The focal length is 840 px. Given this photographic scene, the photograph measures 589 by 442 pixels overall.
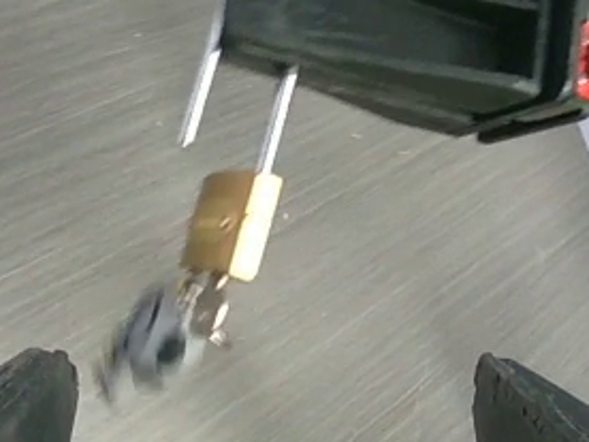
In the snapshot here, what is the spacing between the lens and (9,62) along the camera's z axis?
0.477 metres

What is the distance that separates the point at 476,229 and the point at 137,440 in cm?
34.5

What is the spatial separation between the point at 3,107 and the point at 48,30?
5.7 centimetres

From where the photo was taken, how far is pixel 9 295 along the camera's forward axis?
0.452m

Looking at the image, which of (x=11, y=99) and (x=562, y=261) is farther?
(x=562, y=261)

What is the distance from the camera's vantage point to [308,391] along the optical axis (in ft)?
1.844

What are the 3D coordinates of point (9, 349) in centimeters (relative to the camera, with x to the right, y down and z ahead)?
(-15.3, 6.9, 44.7)

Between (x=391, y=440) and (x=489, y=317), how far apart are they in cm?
14.9

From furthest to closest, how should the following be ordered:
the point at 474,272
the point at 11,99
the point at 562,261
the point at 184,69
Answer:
the point at 562,261
the point at 474,272
the point at 184,69
the point at 11,99

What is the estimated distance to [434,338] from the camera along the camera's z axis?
0.644 meters

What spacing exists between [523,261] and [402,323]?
0.161 m

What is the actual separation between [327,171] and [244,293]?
0.388 ft

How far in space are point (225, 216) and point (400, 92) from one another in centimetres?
5.8

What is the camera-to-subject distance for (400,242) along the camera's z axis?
0.640 meters

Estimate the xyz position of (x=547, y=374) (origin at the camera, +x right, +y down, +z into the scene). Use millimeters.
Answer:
(219, 133, 720)

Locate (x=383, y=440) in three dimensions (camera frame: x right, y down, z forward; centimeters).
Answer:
(6.3, 15.7, 59.4)

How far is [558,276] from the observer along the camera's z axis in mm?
753

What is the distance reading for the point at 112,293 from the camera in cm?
48.8

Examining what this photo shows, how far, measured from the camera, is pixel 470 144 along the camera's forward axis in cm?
71.0

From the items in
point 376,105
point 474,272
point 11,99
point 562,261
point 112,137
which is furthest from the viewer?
point 562,261

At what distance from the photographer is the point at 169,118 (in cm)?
53.5

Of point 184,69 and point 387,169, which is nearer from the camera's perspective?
point 184,69

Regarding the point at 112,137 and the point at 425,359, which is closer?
the point at 112,137
